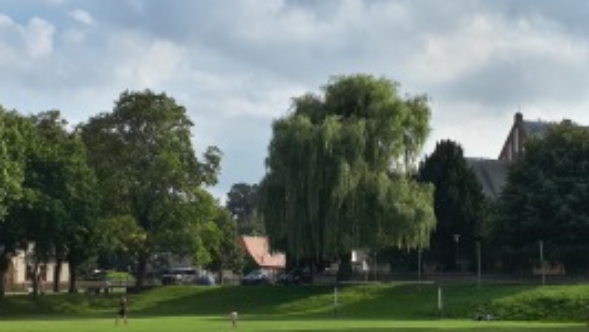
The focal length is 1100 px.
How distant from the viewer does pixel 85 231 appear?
257 feet

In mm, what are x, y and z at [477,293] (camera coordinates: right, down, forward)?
(11979, 8354, 72028)

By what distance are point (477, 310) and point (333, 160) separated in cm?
1378

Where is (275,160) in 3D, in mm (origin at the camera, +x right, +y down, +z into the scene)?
(-1270, -368, 74197)

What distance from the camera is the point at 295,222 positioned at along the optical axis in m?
72.7

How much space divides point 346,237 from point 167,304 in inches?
579

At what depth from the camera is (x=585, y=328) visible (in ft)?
173

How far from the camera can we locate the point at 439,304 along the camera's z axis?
66.8 metres

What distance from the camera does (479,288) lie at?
74152mm

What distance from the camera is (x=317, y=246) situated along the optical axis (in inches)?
2872

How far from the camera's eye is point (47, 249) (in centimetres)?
7886

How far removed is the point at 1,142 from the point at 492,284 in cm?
3480

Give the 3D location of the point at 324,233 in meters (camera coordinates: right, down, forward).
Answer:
(1.97, 4.46, 72.58)

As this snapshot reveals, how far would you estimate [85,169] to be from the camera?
7803 centimetres

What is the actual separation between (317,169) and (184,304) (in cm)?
1476

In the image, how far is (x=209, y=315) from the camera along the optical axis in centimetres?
7030
